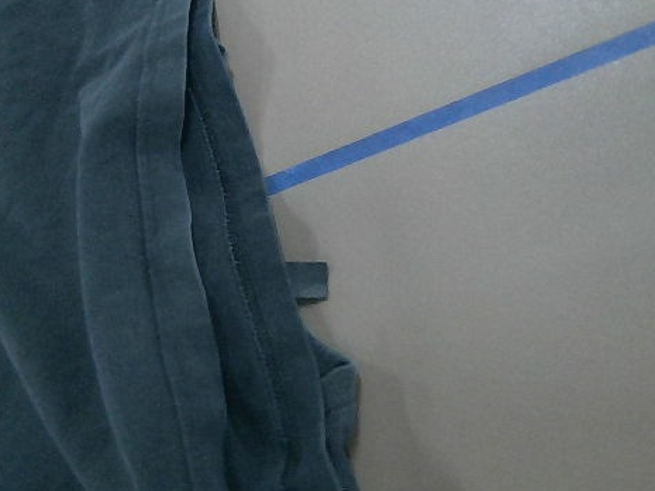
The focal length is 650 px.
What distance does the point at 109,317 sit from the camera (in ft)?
0.923

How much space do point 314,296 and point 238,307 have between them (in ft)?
0.107

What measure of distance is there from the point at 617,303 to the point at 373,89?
0.466ft

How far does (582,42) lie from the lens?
0.270 m

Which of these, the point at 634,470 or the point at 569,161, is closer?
the point at 634,470

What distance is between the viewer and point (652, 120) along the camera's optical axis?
251 mm

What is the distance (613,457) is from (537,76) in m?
0.155

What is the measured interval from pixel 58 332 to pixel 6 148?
0.423 feet

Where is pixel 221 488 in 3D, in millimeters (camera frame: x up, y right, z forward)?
(-91, -39, 248)

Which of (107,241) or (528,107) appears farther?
(107,241)

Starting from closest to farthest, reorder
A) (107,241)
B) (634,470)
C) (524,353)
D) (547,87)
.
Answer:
(634,470) → (524,353) → (547,87) → (107,241)

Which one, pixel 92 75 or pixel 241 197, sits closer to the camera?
pixel 241 197

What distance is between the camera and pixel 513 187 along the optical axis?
10.42 inches

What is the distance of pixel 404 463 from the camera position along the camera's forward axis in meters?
0.253

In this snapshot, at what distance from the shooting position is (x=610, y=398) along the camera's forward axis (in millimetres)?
232

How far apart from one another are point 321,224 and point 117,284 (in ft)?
0.305

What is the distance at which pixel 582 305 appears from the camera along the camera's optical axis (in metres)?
0.244

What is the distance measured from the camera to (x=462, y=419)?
249 millimetres

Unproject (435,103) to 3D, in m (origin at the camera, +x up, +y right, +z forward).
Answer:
(0.064, 0.048, 0.287)

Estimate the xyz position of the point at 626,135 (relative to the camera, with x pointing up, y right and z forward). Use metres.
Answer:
(0.044, 0.119, 0.253)

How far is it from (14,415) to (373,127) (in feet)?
0.725

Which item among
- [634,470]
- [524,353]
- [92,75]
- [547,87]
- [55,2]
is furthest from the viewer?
[55,2]

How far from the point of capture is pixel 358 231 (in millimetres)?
285
